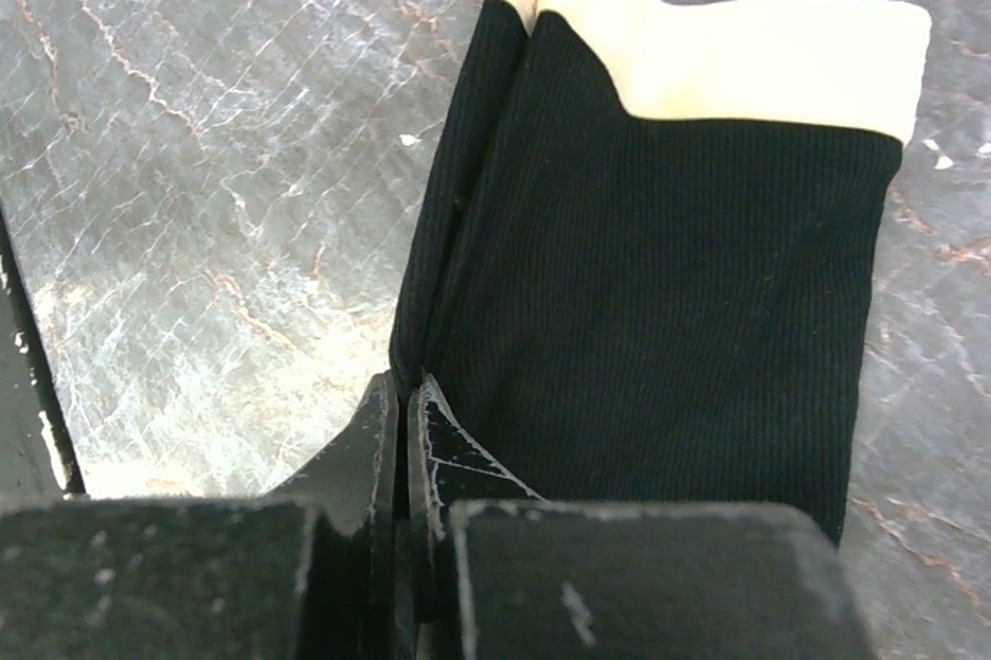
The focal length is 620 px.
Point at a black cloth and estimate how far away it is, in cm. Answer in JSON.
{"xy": [633, 300], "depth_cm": 17.3}
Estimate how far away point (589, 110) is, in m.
0.178
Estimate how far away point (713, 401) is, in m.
0.165
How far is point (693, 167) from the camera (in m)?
0.172
